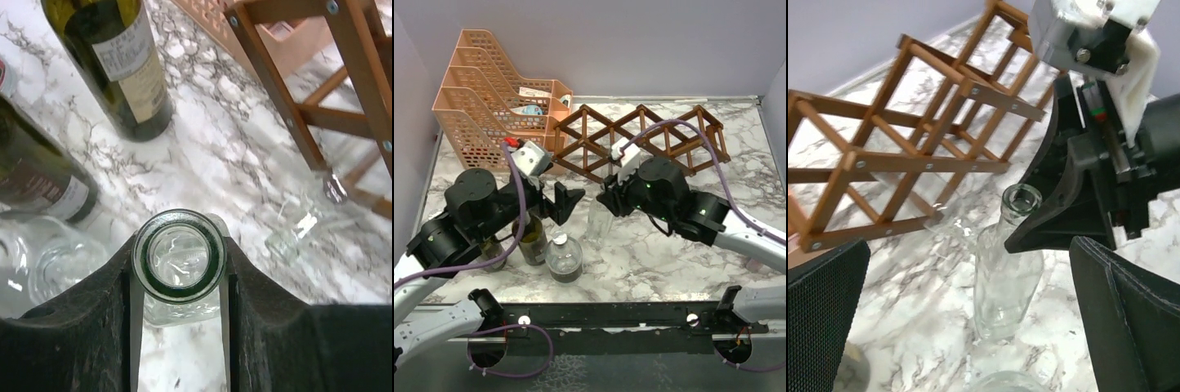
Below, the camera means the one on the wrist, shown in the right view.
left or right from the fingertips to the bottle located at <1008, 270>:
right
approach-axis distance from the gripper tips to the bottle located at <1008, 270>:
0.07m
